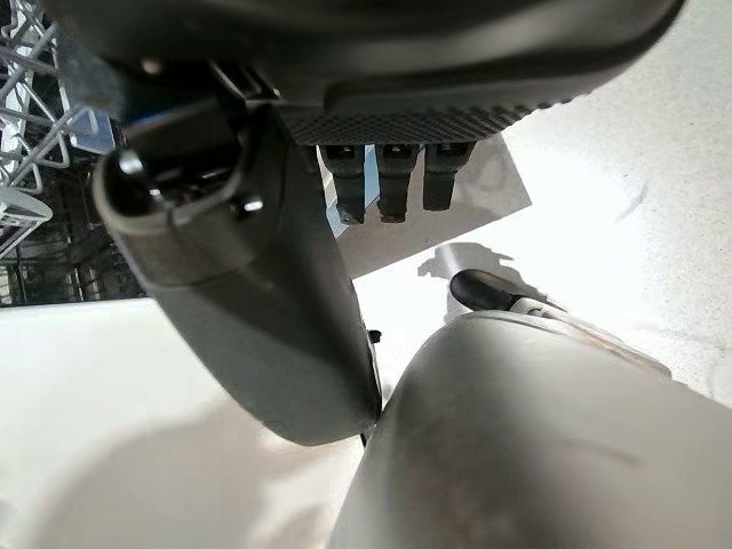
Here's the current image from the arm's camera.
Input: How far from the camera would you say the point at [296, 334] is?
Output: It's roughly 2.5 in from the lens.
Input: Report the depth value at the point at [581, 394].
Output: Approximately 3.1 in.
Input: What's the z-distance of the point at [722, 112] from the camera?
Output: It's roughly 21.7 in from the lens.
